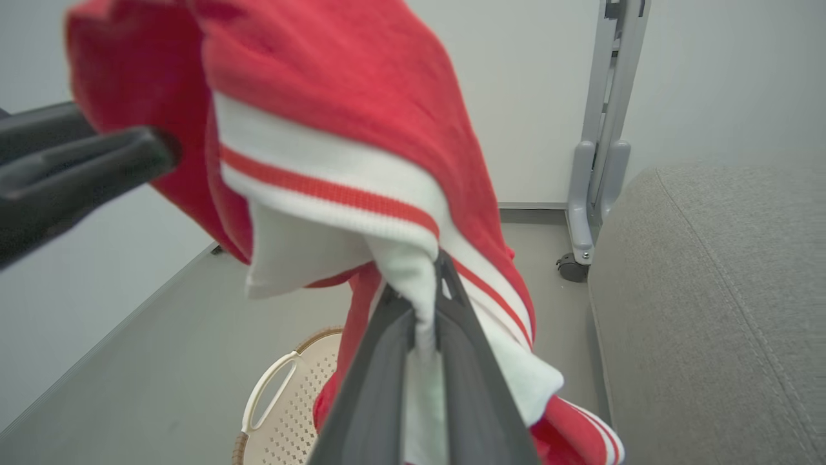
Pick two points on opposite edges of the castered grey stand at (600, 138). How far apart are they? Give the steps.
Actual size ≈ 9.3 cm
Edges: (581, 136), (628, 143)
Apparent size = √((628 − 581)² + (143 − 136)²) = 48 px
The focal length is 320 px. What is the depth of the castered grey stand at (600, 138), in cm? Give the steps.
Depth = focal length × actual size / apparent size = 320 × 9.3 / 48 = 62.0 cm
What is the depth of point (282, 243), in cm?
8.3
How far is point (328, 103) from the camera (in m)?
0.06
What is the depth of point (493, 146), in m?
0.73
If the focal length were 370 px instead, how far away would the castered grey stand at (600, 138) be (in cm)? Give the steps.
Depth = focal length × actual size / apparent size = 370 × 9.3 / 48 = 71.7 cm
